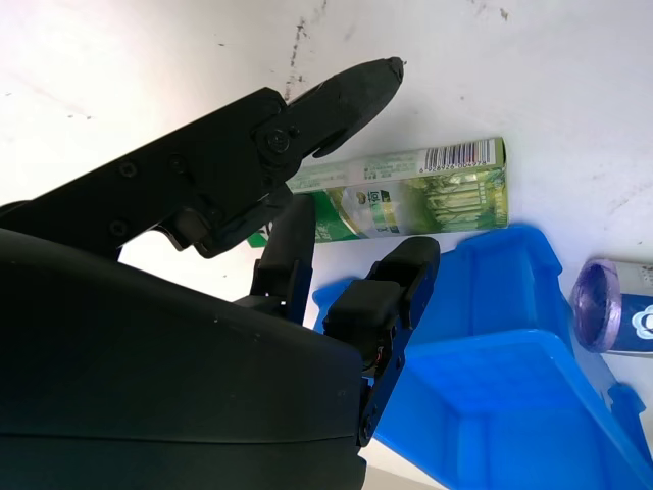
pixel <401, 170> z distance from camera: 0.182 m.
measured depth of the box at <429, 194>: 0.181 m.
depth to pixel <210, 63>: 0.190 m.
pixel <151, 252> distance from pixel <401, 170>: 0.218 m.
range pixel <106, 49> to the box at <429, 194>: 0.172 m.
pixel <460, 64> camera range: 0.163 m.
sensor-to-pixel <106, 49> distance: 0.196 m.
